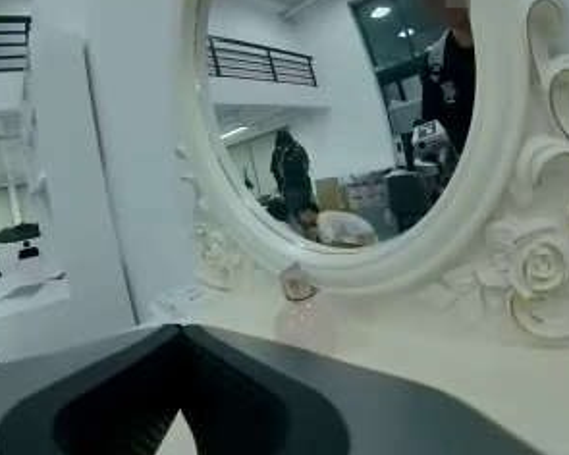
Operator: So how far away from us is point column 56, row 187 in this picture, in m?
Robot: 0.869 meters.
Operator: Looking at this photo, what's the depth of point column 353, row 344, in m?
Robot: 0.377 meters.
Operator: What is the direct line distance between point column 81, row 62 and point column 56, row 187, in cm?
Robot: 57.8 centimeters.
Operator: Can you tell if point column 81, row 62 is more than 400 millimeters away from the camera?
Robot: Yes.
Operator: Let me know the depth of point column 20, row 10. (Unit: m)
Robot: 2.003 meters.
